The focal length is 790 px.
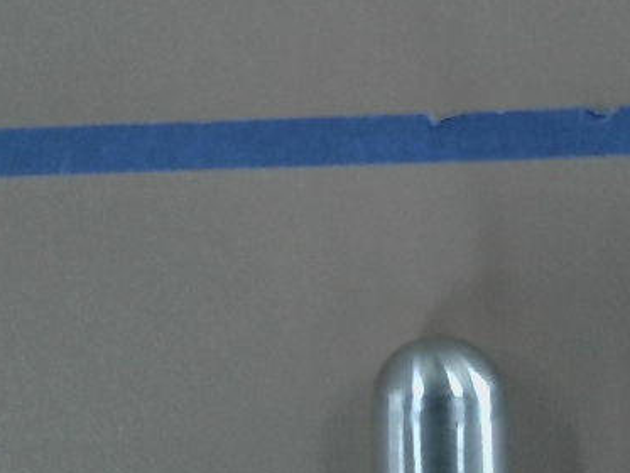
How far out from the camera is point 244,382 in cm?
16.5

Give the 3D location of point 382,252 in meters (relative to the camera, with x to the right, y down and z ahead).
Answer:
(0.014, 0.003, 0.159)

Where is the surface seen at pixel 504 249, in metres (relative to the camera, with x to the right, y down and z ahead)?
(0.038, 0.003, 0.155)

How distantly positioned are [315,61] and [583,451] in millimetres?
95

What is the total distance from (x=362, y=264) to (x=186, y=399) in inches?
1.82

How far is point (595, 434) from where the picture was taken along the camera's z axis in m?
0.154

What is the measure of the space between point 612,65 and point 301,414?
9.4 cm

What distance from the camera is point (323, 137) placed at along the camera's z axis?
15.9 centimetres

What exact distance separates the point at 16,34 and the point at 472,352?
4.49 inches

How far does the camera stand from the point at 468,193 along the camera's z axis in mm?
155

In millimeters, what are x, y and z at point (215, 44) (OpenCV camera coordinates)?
(-20, -39, 162)

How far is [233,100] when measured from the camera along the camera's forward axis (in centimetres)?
16.2

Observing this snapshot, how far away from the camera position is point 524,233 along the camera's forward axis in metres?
0.154

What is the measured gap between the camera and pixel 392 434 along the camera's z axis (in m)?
0.155

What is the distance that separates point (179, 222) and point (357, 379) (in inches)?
1.91

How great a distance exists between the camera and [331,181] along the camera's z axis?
6.28 inches

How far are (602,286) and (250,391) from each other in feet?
0.244

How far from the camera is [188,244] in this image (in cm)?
16.5
